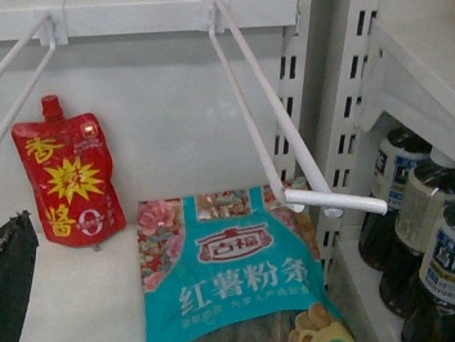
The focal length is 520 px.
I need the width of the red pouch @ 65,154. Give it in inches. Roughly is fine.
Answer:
3
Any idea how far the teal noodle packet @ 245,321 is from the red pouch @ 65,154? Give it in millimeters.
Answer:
250
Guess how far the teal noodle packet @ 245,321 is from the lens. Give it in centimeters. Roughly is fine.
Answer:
44
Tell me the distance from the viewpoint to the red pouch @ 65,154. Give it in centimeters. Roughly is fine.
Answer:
55
